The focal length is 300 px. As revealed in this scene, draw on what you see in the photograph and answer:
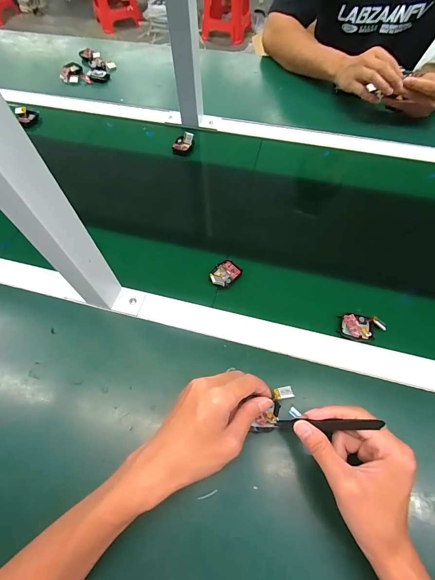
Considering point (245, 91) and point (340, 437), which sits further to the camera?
point (245, 91)

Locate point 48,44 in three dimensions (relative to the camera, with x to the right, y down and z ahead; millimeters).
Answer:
(-475, -689, 836)

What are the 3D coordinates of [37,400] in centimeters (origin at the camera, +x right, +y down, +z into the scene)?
(-22.7, 13.9, 37.7)

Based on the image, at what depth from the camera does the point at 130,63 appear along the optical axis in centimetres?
78.5

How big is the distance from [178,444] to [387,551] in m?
0.20

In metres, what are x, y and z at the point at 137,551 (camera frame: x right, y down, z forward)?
(-0.080, 0.264, 0.301)

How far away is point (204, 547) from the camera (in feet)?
1.00

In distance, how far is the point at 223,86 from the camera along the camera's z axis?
29.71 inches

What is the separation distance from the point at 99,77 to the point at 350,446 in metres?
0.90

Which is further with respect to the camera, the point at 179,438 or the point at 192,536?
the point at 192,536

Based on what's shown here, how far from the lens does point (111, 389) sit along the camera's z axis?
38.0cm

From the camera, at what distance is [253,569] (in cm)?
29.4

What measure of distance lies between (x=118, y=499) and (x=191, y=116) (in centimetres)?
64.5

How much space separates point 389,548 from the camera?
0.815ft

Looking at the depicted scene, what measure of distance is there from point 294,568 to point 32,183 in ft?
1.44

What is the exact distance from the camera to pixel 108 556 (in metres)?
0.30

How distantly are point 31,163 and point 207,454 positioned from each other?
0.963 feet

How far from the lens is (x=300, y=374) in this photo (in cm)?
38.8

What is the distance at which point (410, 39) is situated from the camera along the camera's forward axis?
2.443 feet

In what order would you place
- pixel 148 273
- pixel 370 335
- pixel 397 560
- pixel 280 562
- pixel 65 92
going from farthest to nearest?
pixel 65 92
pixel 148 273
pixel 370 335
pixel 280 562
pixel 397 560

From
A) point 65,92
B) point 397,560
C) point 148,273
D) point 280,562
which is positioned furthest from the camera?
point 65,92

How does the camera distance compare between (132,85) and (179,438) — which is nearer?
(179,438)

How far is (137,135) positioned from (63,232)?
49.8 centimetres
